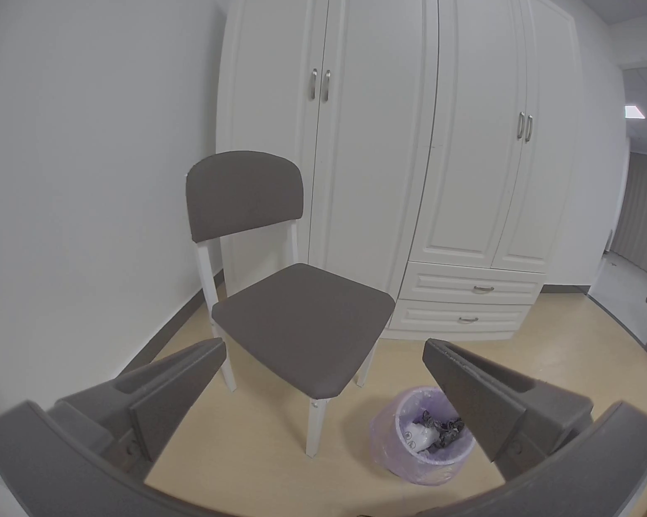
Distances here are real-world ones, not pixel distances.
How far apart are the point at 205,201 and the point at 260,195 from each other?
16.2 cm

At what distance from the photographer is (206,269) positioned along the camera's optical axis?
491mm

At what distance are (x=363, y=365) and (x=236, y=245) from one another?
698 millimetres

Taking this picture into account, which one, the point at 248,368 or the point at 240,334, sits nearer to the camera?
the point at 240,334

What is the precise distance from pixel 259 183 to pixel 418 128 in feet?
1.826

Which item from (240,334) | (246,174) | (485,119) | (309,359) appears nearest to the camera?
(309,359)

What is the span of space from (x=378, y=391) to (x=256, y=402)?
46.0cm

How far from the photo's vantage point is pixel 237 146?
70.8cm

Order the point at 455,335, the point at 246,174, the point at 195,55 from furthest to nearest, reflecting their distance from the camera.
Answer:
the point at 455,335 > the point at 195,55 > the point at 246,174

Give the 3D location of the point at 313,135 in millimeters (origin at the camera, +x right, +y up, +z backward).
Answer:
(-33, 421, -669)

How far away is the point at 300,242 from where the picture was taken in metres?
0.850

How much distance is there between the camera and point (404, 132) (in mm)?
631

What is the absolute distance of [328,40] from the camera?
51.1 cm

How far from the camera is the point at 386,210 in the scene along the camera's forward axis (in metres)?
0.757

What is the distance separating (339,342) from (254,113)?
777 millimetres

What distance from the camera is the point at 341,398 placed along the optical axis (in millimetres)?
742

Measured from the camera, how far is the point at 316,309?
54.3cm

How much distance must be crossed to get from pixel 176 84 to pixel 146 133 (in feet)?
0.883

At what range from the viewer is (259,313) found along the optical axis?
50.7 centimetres

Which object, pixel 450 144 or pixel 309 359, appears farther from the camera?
pixel 450 144

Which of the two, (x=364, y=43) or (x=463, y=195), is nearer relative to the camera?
(x=364, y=43)

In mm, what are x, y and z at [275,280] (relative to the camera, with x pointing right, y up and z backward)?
(-144, -68, -645)

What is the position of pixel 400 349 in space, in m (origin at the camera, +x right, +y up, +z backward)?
(0.368, -0.443, -0.980)
